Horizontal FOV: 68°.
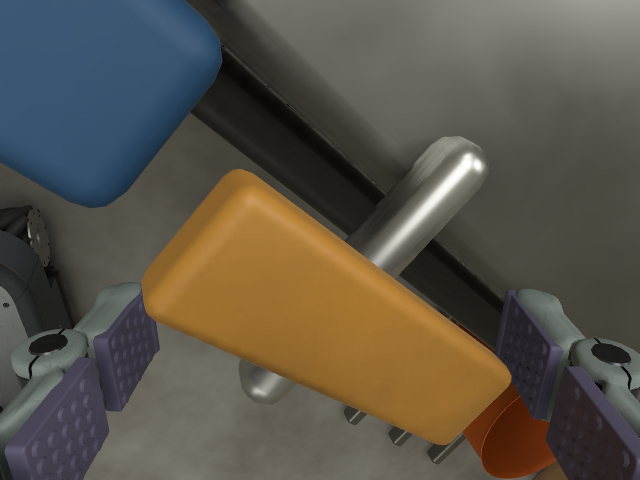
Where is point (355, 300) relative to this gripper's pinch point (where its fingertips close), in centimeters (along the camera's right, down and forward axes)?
(0.3, -1.5, -6.2)

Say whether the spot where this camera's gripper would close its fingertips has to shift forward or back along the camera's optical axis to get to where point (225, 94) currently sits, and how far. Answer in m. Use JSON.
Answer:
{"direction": "forward", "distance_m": 0.056}

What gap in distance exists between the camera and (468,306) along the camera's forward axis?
0.965 feet

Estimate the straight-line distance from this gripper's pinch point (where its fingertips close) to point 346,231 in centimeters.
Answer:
11.3

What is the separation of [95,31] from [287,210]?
0.055 meters

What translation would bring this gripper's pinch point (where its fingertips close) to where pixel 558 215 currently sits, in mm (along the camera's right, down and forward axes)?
(83, -33, 33)

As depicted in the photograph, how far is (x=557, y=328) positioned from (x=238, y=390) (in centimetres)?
126.0

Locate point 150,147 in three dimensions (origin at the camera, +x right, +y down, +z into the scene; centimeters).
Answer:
(-3.6, -2.0, 10.2)

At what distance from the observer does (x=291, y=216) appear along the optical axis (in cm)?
6.5

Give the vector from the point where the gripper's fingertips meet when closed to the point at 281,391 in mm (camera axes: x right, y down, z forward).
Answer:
(-13, 20, 2)

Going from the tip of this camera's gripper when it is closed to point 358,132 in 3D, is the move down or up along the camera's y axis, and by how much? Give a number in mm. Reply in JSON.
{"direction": "up", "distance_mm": 54}

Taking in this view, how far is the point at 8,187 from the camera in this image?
88.9 centimetres

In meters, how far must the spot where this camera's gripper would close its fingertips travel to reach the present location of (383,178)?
0.048

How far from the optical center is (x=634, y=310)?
0.694 feet

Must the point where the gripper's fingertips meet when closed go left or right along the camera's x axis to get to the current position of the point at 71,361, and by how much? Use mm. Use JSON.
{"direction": "left", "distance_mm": 56}

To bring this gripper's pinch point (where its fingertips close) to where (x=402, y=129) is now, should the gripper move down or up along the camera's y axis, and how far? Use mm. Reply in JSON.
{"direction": "up", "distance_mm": 56}

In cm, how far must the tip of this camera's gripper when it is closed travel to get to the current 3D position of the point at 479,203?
6.5

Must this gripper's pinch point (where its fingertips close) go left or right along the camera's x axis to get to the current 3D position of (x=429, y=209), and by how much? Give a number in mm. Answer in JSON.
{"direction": "right", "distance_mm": 27}

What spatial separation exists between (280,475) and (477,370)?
1.571 metres

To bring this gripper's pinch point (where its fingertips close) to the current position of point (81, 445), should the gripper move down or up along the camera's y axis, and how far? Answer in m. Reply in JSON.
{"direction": "down", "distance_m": 0.019}
